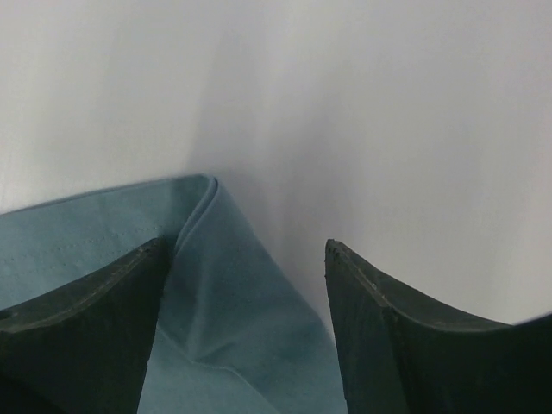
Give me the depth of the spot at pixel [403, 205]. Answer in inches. around 6.4 inches
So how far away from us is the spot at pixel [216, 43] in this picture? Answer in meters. around 0.147 meters
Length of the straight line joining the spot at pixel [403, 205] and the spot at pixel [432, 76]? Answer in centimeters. around 5.7 centimeters
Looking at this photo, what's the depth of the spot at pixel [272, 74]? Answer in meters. around 0.151 meters
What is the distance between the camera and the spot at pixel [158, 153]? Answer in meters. around 0.147 meters
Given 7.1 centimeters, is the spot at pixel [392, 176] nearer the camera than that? nope
